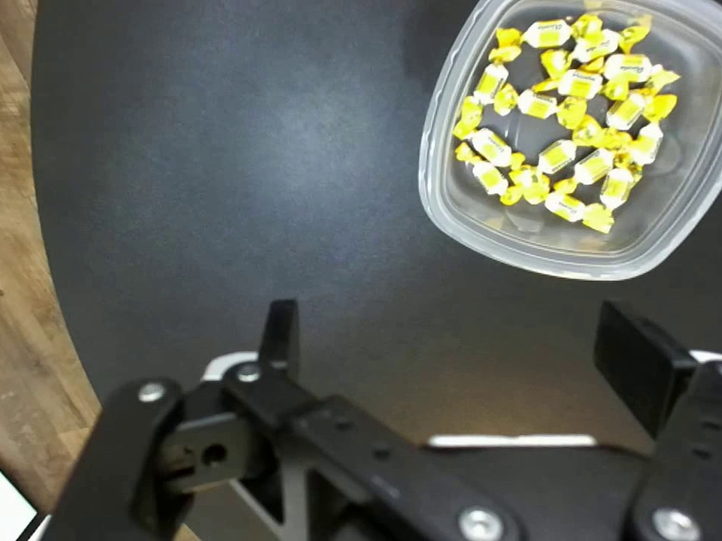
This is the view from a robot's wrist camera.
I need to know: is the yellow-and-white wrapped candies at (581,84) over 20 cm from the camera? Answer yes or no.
yes
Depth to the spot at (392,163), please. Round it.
40 cm
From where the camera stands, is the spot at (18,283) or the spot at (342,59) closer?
the spot at (342,59)
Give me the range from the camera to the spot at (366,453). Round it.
9 cm
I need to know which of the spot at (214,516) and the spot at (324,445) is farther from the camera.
the spot at (214,516)
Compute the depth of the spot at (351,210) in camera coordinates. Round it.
42 cm
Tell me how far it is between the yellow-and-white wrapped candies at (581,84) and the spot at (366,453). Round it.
35 cm
